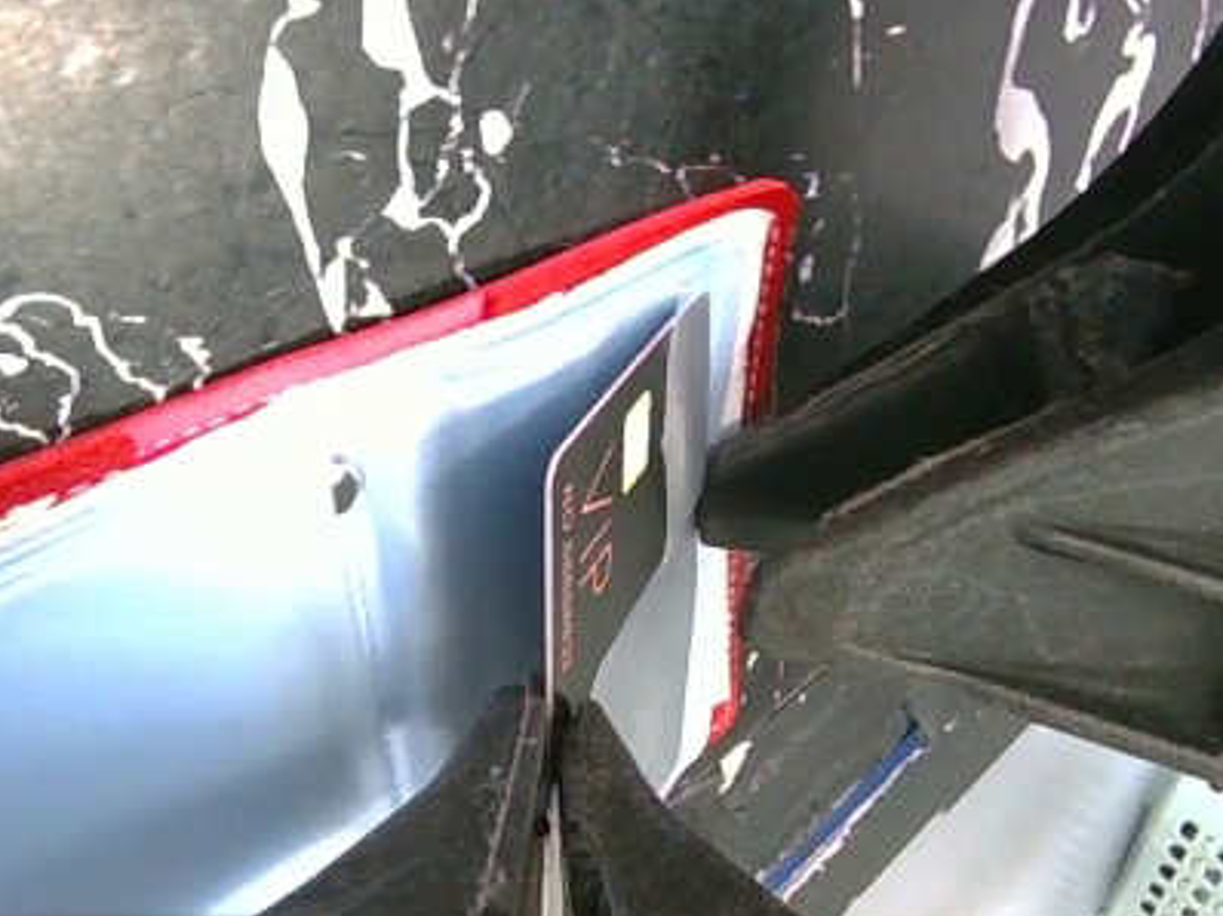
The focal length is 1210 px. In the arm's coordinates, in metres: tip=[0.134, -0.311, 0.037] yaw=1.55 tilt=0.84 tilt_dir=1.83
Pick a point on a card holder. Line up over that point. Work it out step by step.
Card holder: at (167, 683)
Spot straight below the gripper: (462, 664)
Gap right in the picture ≈ -0.038 m
Gap up in the picture ≈ 0.020 m
Picture right, in the arm's axes = (cos(yaw), sin(yaw)) = (cos(1.55), sin(1.55)) = (0.021, 1.000)
Picture up, in the arm's axes = (-sin(yaw), cos(yaw)) = (-1.000, 0.021)
Move = gap right × picture right + gap up × picture up = -0.038 × (0.021, 1.000) + 0.020 × (-1.000, 0.021) = (-0.021, -0.038) m
Target = tip + move = (0.134, -0.311) + (-0.021, -0.038) = (0.113, -0.349) m
Length of the move = √((-0.021)² + (-0.038)²) = 0.043 m
Lined up before the move (within 0.02 m)? 0.043 ≥ 0.02, so no
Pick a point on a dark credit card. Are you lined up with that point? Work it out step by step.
Dark credit card: at (603, 477)
Spot straight below the gripper: (462, 664)
Gap right in the picture ≈ 0.016 m
Gap up in the picture ≈ 0.024 m
Picture right, in the arm's axes = (cos(yaw), sin(yaw)) = (cos(1.55), sin(1.55)) = (0.021, 1.000)
Picture up, in the arm's axes = (-sin(yaw), cos(yaw)) = (-1.000, 0.021)
Move = gap right × picture right + gap up × picture up = 0.016 × (0.021, 1.000) + 0.024 × (-1.000, 0.021) = (-0.024, 0.017) m
Target = tip + move = (0.134, -0.311) + (-0.024, 0.017) = (0.110, -0.294) m
Length of the move = √((-0.024)² + 0.017²) = 0.029 m
Lined up (within 0.02 m)? 0.029 ≥ 0.02, so no
